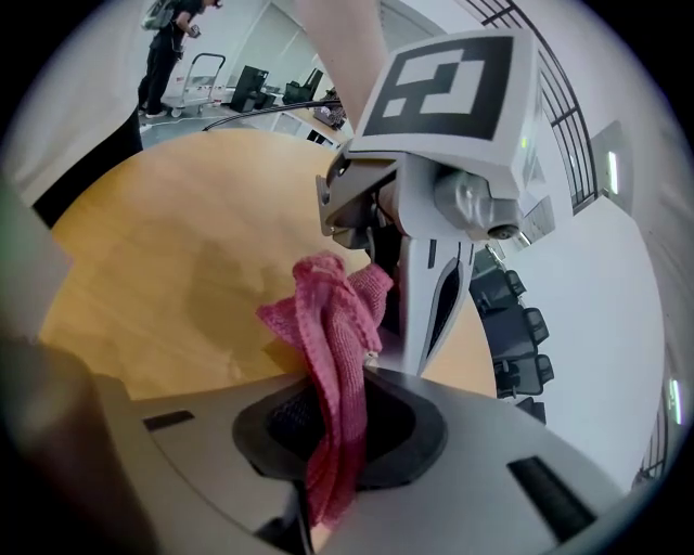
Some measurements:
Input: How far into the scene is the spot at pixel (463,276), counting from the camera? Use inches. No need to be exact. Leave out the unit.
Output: 4
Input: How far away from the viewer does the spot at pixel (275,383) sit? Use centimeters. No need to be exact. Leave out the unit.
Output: 8
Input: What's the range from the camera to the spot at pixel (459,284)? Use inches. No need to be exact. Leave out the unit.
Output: 4
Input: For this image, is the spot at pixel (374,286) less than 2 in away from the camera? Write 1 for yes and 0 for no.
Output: 0
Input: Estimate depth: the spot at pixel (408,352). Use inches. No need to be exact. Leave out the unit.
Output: 4
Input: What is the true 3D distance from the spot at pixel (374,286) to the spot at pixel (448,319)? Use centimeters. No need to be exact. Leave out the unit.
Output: 7
